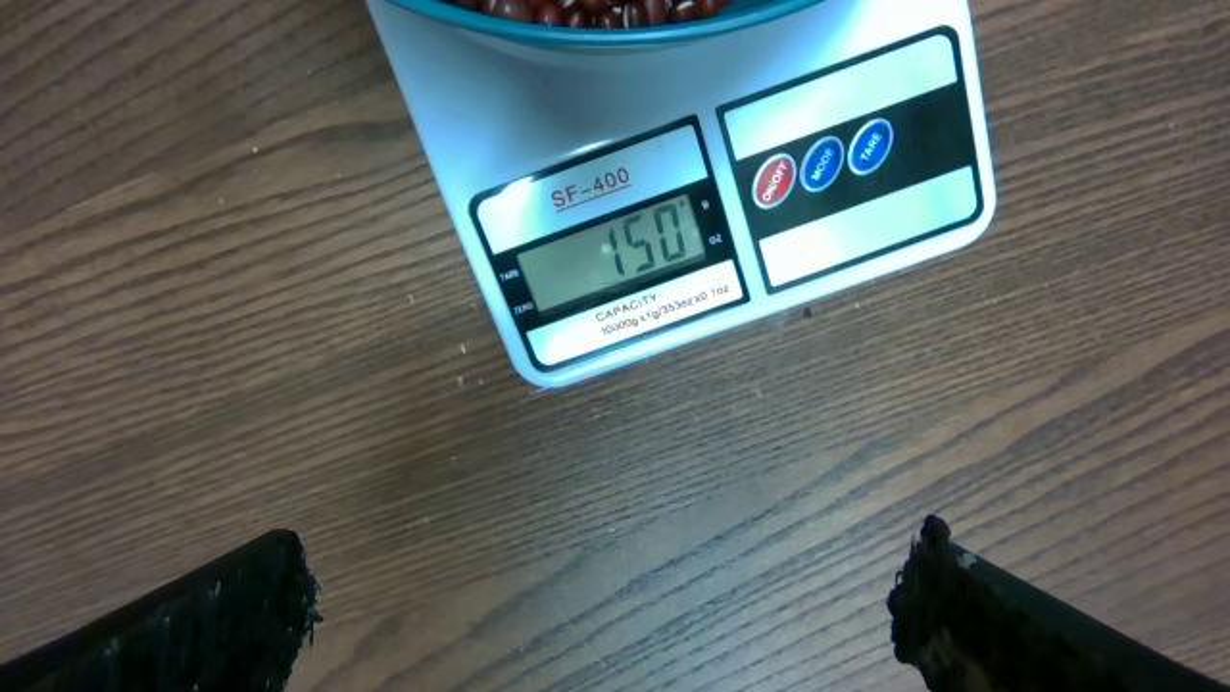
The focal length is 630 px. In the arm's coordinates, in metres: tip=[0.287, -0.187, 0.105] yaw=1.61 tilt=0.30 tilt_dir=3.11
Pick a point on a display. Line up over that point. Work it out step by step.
Display: pixel (642, 243)
Where the gripper would land: (608, 394)
Offset right in the image ≈ 0.009 m
Offset up in the image ≈ 0.050 m
Image right, in the arm's axes = (cos(yaw), sin(yaw)) = (cos(1.61), sin(1.61)) = (-0.039, 0.999)
Image up, in the arm's axes = (-sin(yaw), cos(yaw)) = (-0.999, -0.039)
Move = offset right · image right + offset up · image up = 0.009 · (-0.039, 0.999) + 0.050 · (-0.999, -0.039) = (-0.050, 0.007) m
Goal = tip + move = (0.287, -0.187) + (-0.050, 0.007) = (0.237, -0.180) m
Length of the move = √((-0.050)² + 0.007²) = 0.050 m
Already lined up (within 0.02 m)? 0.050 ≥ 0.02, so no
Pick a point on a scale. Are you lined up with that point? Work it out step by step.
Scale: pixel (688, 183)
Where the gripper would land: (608, 394)
Offset right in the image ≈ 0.022 m
Offset up in the image ≈ 0.066 m
Image right, in the arm's axes = (cos(yaw), sin(yaw)) = (cos(1.61), sin(1.61)) = (-0.039, 0.999)
Image up, in the arm's axes = (-sin(yaw), cos(yaw)) = (-0.999, -0.039)
Move = offset right · image right + offset up · image up = 0.022 · (-0.039, 0.999) + 0.066 · (-0.999, -0.039) = (-0.067, 0.019) m
Goal = tip + move = (0.287, -0.187) + (-0.067, 0.019) = (0.220, -0.168) m
Length of the move = √((-0.067)² + 0.019²) = 0.070 m
Lined up (within 0.02 m)? 0.070 ≥ 0.02, so no
